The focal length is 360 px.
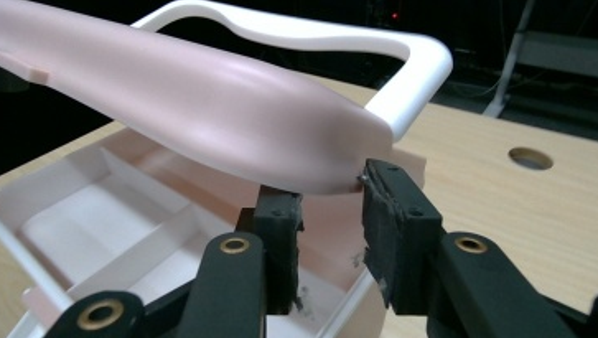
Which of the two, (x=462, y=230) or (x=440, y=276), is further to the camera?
(x=462, y=230)

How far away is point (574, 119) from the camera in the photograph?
1.682m

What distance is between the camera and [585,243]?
33.3 centimetres

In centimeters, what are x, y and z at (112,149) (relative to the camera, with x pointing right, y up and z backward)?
(-13.5, 1.4, -25.9)

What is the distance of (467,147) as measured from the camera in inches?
18.17

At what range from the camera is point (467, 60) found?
2032 millimetres

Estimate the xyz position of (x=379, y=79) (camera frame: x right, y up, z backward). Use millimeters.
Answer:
(461, 508, -2036)

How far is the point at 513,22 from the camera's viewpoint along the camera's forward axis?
1744mm

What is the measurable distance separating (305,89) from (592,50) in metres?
1.886

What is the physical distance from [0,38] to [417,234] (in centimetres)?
20.0

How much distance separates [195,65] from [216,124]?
0.016 metres

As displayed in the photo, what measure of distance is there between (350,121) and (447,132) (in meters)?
0.444

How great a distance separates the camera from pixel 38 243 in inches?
8.56

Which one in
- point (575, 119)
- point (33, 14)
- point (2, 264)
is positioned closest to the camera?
point (33, 14)

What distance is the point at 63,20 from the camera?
0.141 meters

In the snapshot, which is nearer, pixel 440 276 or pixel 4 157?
pixel 440 276

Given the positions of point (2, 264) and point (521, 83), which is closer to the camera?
point (2, 264)

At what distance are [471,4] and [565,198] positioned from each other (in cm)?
179.7

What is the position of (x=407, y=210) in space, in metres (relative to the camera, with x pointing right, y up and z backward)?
(0.023, -0.009, -0.076)

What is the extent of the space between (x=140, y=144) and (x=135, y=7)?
3.825 feet

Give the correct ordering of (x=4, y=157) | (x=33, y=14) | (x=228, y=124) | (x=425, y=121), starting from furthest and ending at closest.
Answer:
1. (x=4, y=157)
2. (x=425, y=121)
3. (x=33, y=14)
4. (x=228, y=124)

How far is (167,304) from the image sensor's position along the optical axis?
0.214ft

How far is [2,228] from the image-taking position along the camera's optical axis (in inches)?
7.76
